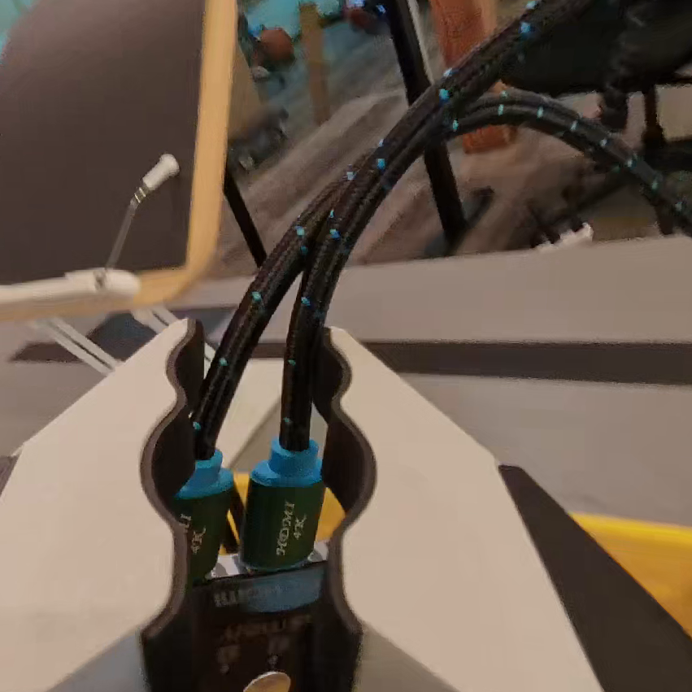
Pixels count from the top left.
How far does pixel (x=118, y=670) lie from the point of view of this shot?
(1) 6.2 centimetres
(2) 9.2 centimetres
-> (1)
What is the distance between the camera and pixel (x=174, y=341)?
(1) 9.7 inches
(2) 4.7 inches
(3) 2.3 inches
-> (2)
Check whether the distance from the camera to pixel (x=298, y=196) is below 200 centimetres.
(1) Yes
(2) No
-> (2)
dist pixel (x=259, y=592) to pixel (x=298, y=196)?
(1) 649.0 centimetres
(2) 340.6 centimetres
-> (2)
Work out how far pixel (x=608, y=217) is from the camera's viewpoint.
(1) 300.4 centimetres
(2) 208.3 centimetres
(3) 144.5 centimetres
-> (2)
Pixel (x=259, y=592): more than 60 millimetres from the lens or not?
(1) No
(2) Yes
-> (2)
